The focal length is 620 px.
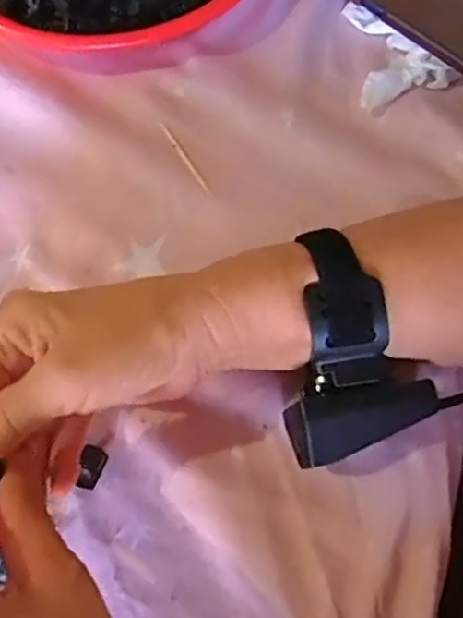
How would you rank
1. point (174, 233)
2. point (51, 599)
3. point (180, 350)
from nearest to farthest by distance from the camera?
point (51, 599) → point (180, 350) → point (174, 233)

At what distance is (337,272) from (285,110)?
141 millimetres

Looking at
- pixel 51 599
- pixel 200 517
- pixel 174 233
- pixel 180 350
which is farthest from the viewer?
pixel 174 233

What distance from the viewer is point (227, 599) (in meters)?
0.32

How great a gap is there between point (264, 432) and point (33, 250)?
0.16 metres

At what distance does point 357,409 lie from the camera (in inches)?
12.00

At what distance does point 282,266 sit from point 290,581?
14.7cm

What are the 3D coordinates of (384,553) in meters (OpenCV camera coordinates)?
(0.074, 0.116, 0.330)

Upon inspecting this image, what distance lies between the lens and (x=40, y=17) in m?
0.38

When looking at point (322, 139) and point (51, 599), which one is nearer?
point (51, 599)

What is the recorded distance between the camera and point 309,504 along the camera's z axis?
12.99 inches

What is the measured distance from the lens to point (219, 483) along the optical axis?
328 mm

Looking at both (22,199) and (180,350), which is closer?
(180,350)

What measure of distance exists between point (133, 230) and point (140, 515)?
5.88 inches

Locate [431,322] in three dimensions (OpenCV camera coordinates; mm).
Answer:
(95, 5, 305)

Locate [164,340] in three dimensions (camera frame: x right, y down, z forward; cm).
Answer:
(-2.8, 1.2, 26.6)

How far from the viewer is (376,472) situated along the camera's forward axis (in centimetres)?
33.7

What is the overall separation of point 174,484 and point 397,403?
0.381 ft

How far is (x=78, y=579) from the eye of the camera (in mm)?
244

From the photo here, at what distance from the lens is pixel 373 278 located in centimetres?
29.1

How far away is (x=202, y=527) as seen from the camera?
0.32 metres

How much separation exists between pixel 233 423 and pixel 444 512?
114 mm

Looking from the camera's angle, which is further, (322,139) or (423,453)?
(322,139)
